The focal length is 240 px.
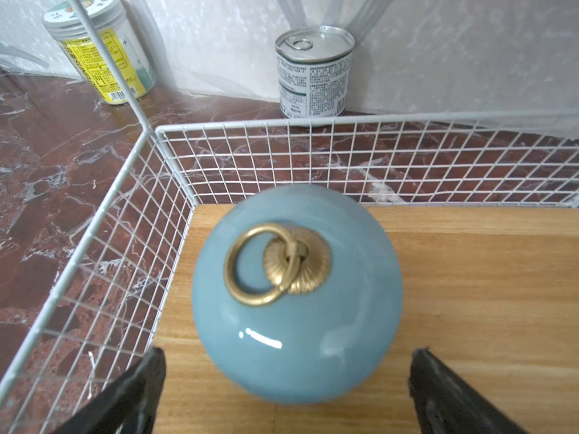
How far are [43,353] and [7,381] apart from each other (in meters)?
0.119

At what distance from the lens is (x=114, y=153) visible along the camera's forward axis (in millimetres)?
269

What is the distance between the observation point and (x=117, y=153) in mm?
269

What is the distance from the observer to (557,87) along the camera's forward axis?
0.774 ft

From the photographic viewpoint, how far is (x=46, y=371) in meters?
0.159

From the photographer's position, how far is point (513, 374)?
0.427 ft

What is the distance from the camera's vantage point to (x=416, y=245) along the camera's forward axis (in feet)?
0.566

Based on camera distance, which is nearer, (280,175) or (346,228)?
(346,228)

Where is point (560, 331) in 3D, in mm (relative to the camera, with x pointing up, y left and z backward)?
(-60, -152, -139)

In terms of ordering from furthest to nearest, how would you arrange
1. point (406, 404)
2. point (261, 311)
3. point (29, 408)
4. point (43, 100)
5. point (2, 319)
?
point (43, 100), point (2, 319), point (29, 408), point (406, 404), point (261, 311)

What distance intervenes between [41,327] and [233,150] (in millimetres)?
199

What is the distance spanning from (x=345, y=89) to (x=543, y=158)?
0.614ft

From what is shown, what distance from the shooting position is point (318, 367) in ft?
0.225

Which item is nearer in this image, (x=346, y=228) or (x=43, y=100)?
(x=346, y=228)

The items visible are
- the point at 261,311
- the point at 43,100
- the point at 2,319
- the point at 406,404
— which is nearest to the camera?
the point at 261,311

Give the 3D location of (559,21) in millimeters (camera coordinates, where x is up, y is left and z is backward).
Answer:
(149, -221, -205)

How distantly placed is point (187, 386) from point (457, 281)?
0.174 metres

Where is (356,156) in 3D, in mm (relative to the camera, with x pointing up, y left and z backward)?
(55, -65, -240)

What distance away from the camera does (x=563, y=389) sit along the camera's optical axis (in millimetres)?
125

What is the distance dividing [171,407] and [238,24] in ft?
1.093

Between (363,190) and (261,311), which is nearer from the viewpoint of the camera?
(261,311)

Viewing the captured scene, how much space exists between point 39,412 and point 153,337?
0.079 m

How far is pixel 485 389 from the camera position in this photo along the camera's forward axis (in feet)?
0.419
